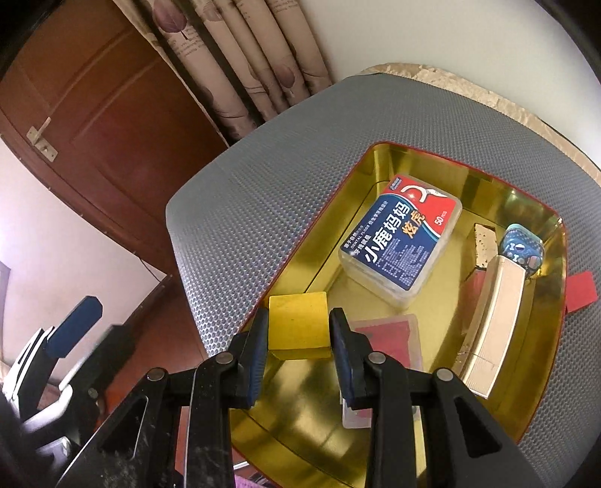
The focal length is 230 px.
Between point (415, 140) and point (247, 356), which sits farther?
point (415, 140)

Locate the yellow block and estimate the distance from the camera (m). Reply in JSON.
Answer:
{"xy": [298, 324], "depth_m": 0.112}

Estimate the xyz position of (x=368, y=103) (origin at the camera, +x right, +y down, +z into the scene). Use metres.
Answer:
(0.103, -0.229, 0.269)

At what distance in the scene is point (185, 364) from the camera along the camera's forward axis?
37.70 inches

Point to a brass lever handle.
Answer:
(39, 138)

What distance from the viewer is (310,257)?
15.0cm

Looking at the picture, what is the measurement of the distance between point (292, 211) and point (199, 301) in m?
0.12

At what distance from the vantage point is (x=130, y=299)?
104.5cm

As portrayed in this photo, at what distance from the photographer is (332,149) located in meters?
0.24

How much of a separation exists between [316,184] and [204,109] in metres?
0.54

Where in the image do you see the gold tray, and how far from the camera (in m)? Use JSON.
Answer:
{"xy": [379, 161], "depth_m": 0.163}

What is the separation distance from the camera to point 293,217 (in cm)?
21.0

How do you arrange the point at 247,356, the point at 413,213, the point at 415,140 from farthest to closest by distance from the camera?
the point at 415,140
the point at 413,213
the point at 247,356

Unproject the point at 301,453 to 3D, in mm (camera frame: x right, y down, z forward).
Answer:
(3, 134, 118)

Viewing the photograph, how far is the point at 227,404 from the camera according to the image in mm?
63

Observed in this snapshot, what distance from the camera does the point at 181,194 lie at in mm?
321

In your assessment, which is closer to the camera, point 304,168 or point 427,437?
point 427,437

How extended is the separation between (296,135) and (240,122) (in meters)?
0.42

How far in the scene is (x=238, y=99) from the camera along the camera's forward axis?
21.18 inches

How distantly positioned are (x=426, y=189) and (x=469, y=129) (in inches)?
6.53
